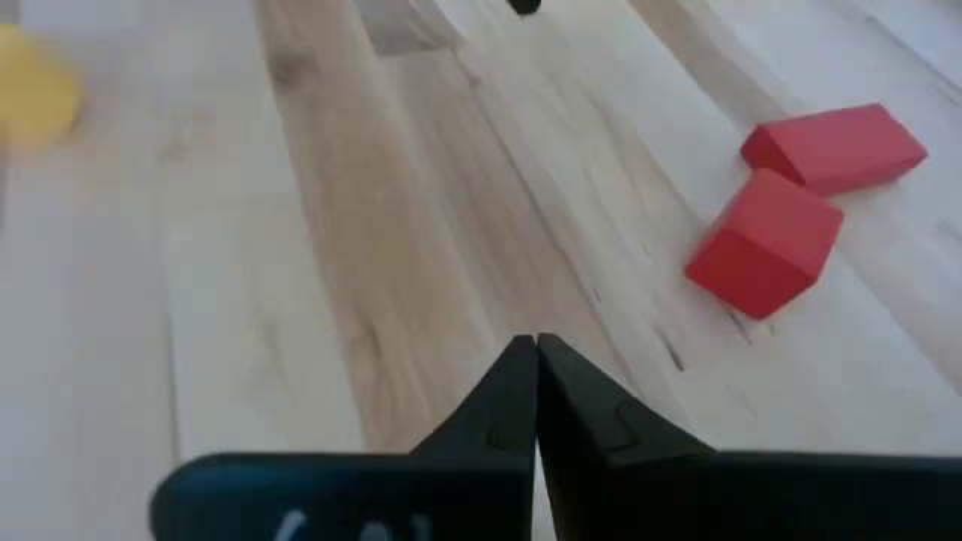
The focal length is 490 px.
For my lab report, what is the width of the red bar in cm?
To fit around the red bar, the fingers should spread 3.2 cm.
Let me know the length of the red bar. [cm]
At full length, the red bar measures close to 6.2 cm.
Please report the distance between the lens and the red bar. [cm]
The red bar sits 18.0 cm from the camera.
